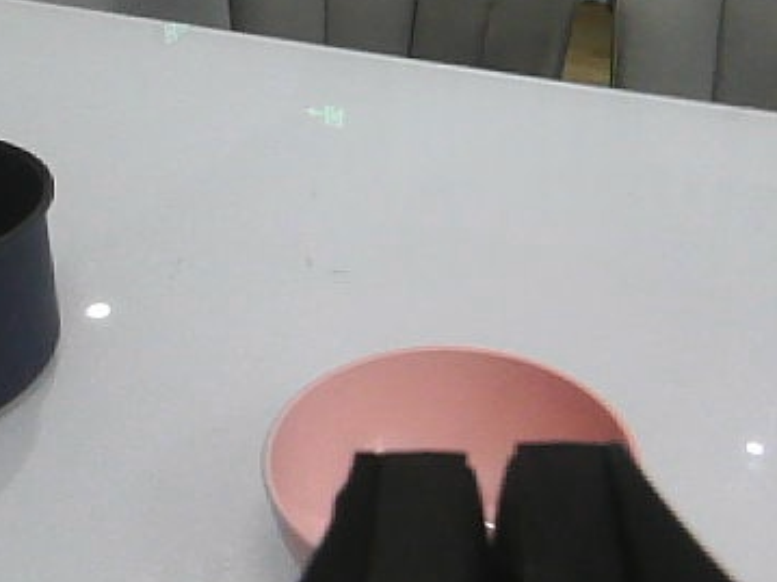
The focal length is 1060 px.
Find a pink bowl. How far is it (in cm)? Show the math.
Location: (464, 401)
Edges: (266, 473), (600, 400)
Apparent span = sqrt((600 - 266)**2 + (473 - 400)**2) = 342 px
True span ~ 13.1 cm
Distance = focal length * true span / apparent span = 1060 * 13.1 / 342 = 40.6 cm
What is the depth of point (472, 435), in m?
0.442
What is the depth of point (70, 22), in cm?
102.3
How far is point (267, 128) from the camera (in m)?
0.809
